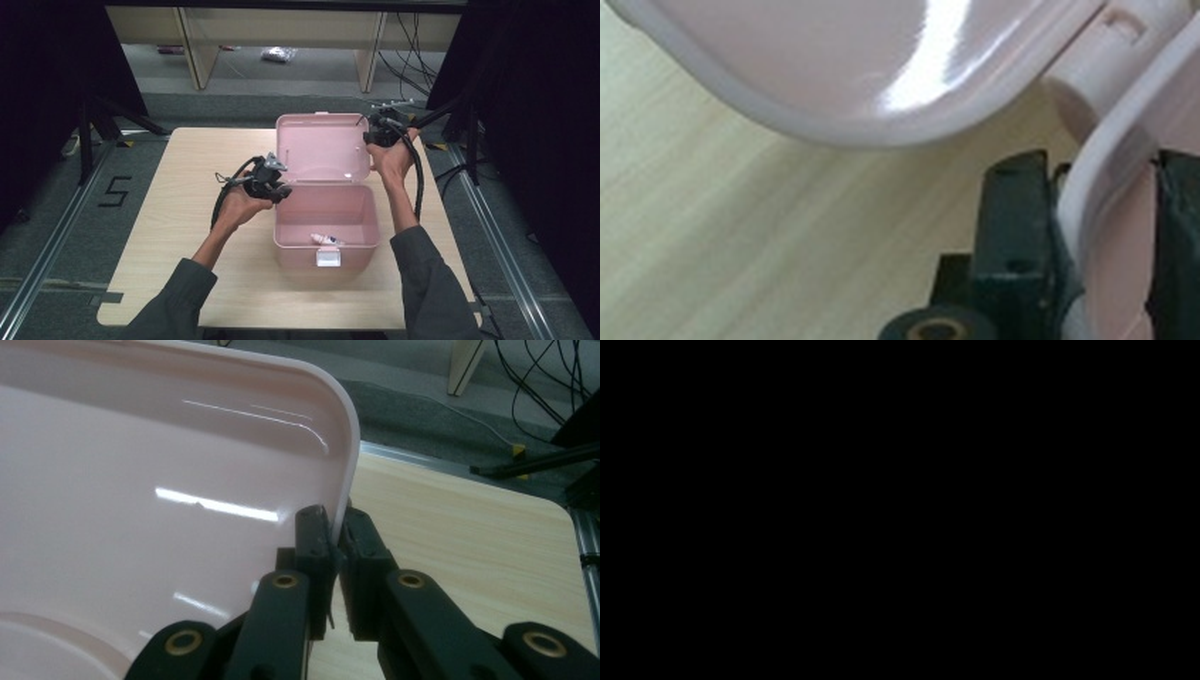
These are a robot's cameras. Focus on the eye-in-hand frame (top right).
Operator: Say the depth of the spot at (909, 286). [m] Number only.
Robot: 0.216
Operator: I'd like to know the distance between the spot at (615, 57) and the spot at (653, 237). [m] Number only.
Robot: 0.071
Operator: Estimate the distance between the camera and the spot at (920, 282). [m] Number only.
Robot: 0.216
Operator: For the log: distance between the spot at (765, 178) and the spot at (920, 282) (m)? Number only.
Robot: 0.061
